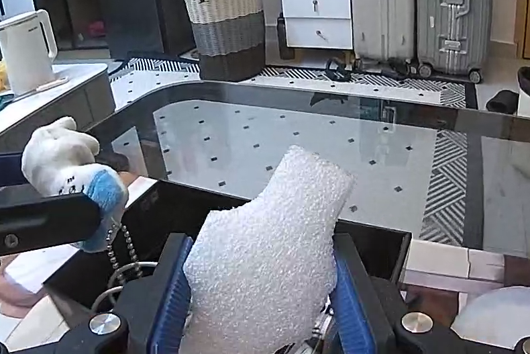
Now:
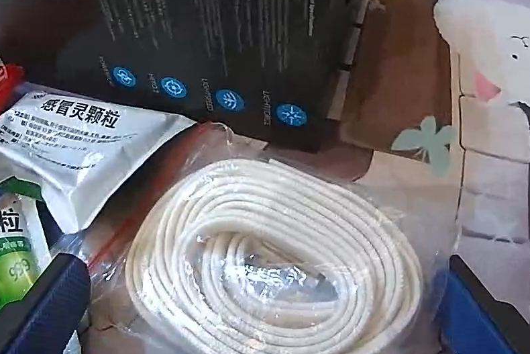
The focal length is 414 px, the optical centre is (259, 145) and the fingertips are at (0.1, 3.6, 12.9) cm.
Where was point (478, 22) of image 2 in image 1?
[484, 336]
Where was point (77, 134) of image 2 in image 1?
out of view
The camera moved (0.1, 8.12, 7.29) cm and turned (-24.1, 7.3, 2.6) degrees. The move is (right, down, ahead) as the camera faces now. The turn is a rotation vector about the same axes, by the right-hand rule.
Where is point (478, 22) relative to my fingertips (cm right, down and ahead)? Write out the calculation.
Match in image 1: (484, 336)
Lens distortion: too large to triangulate
Depth by eye ≈ 19.0 cm
Right of the camera ≈ 11.6 cm
Down from the camera ≈ -6.5 cm
Offset = (right, down, depth) − fingertips = (11.6, -6.5, 19.0) − (0.1, 3.6, 12.9) = (11.5, -10.1, 6.1) cm
Between the fingers? no
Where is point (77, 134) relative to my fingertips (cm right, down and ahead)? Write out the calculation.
Match in image 1: out of view, so can't triangulate
Depth by eye ≈ 13.8 cm
Right of the camera ≈ -6.5 cm
Down from the camera ≈ -0.4 cm
Offset = (right, down, depth) − fingertips = (-6.5, -0.4, 13.8) − (0.1, 3.6, 12.9) = (-6.6, -4.0, 0.9) cm
Between the fingers? no
